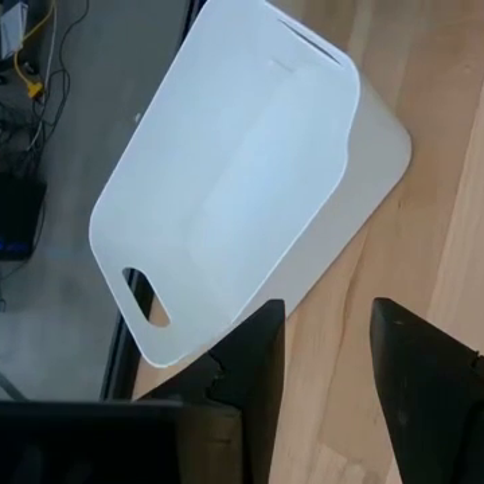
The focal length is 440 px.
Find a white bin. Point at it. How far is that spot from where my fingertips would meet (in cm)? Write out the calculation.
Where the fingertips would meet: pixel (330, 323), depth ≈ 11.0 cm
White bin: pixel (246, 188), depth ≈ 33.0 cm
Forward = object depth - fingertip depth = 33.0 - 11.0 = 22.0 cm
Right of the fingertips ≈ -4.3 cm
Down from the fingertips ≈ -6.3 cm
Straight-line distance = √(forward² + right² + down²) = √(22.0² + (-4.3)² + (-6.3)²) = 23.3 cm
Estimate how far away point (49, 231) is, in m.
2.534
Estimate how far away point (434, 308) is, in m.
0.234
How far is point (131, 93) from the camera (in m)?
2.154
